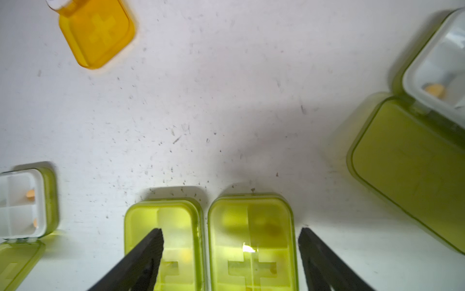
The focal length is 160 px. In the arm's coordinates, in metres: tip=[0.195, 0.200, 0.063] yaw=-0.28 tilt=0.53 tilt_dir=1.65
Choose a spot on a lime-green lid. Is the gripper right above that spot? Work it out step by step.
Lime-green lid: pixel (251, 222)
Going straight down, the gripper lands at: (241, 212)
Offset right in the image ≈ 0.008 m
Offset up in the image ≈ -0.007 m
Image right, in the arm's axes = (cos(yaw), sin(yaw)) = (cos(-0.28), sin(-0.28)) = (0.961, -0.276)
Image up, in the arm's axes = (-sin(yaw), cos(yaw)) = (0.276, 0.961)
Move = offset right × image right + offset up × image up = 0.008 × (0.961, -0.276) + (-0.007) × (0.276, 0.961) = (0.006, -0.009) m
New position = tip + move = (0.195, 0.200) + (0.006, -0.009) = (0.201, 0.191) m
Length of the move = √(0.006² + (-0.009)²) = 0.011 m
Lined up (within 0.02 m)? 0.011 < 0.02, so yes
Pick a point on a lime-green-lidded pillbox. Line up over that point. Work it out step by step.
Lime-green-lidded pillbox: pixel (37, 218)
Going straight down, the gripper lands at: (241, 212)
Offset right in the image ≈ -0.212 m
Offset up in the image ≈ -0.022 m
Image right, in the arm's axes = (cos(yaw), sin(yaw)) = (cos(-0.28), sin(-0.28)) = (0.961, -0.276)
Image up, in the arm's axes = (-sin(yaw), cos(yaw)) = (0.276, 0.961)
Move = offset right × image right + offset up × image up = -0.212 × (0.961, -0.276) + (-0.022) × (0.276, 0.961) = (-0.210, 0.037) m
New position = tip + move = (0.195, 0.200) + (-0.210, 0.037) = (-0.015, 0.237) m
Length of the move = √((-0.210)² + 0.037²) = 0.213 m
Already lined up (within 0.02 m)? 0.213 ≥ 0.02, so no
